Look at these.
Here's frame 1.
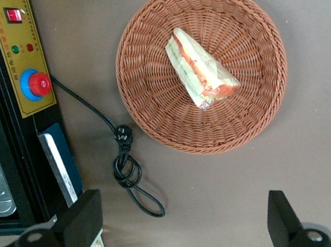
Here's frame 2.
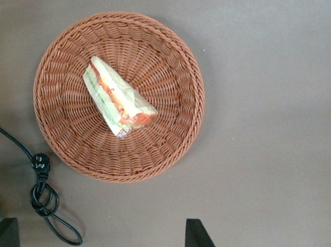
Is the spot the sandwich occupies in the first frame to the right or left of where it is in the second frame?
right
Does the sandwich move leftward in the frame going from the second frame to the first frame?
no
